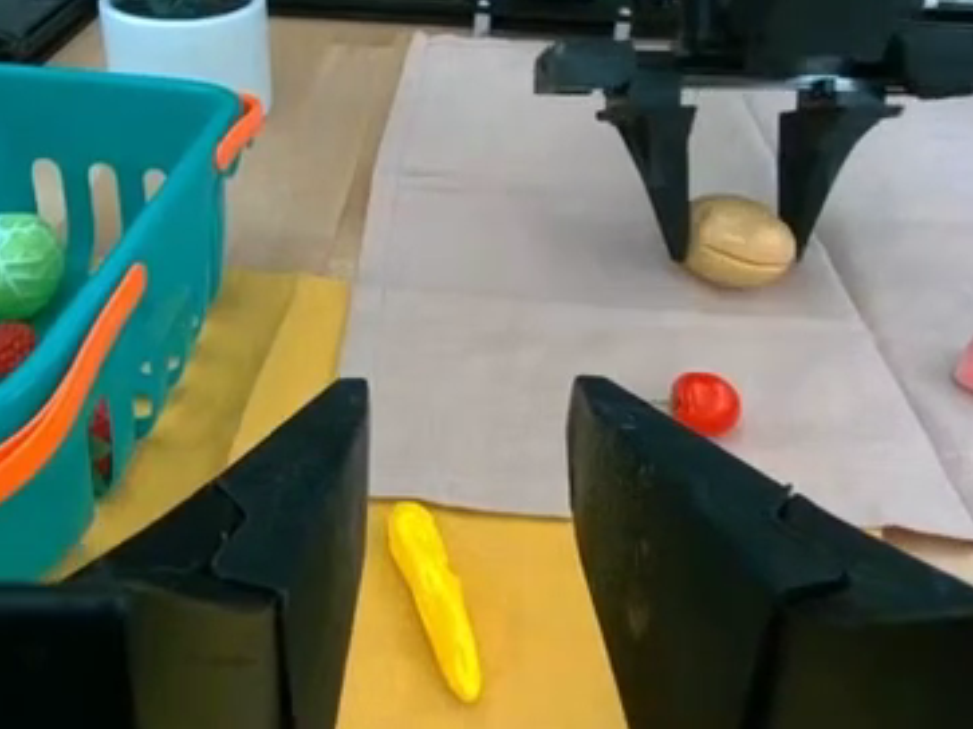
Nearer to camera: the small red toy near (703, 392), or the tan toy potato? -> The small red toy.
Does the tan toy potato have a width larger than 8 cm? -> No.
